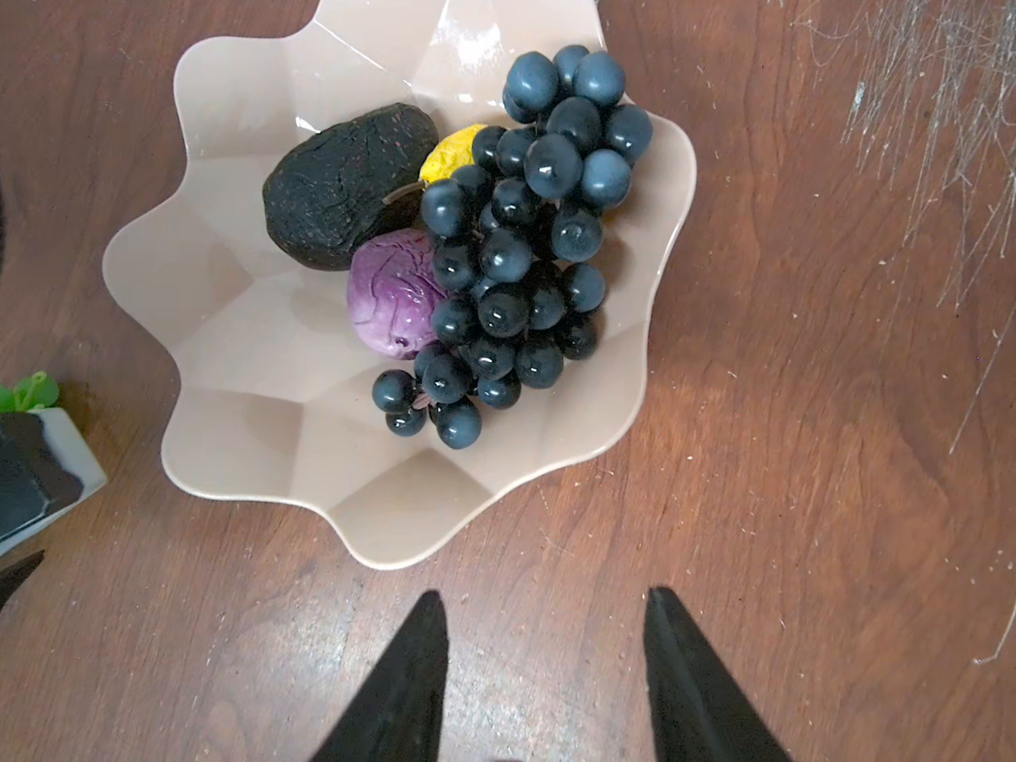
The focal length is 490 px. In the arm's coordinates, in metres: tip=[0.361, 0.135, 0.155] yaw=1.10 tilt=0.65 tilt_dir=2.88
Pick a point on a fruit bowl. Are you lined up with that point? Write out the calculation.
Fruit bowl: at (239, 442)
Where the gripper would land if lowered vertically: (587, 503)
Error right in the image ~ -0.149 m
Error up in the image ~ 0.028 m
Image right, in the arm's axes = (cos(yaw), sin(yaw)) = (cos(1.10), sin(1.10)) = (0.454, 0.891)
Image up, in the arm's axes = (-sin(yaw), cos(yaw)) = (-0.891, 0.454)
Move = error right * image right + error up * image up = -0.149 * (0.454, 0.891) + 0.028 * (-0.891, 0.454) = (-0.093, -0.120) m
Goal = tip + move = (0.361, 0.135) + (-0.093, -0.120) = (0.268, 0.015) m
Length of the move = sqrt((-0.093)**2 + (-0.120)**2) = 0.152 m
Lined up (within 0.02 m)? 0.152 >= 0.02, so no
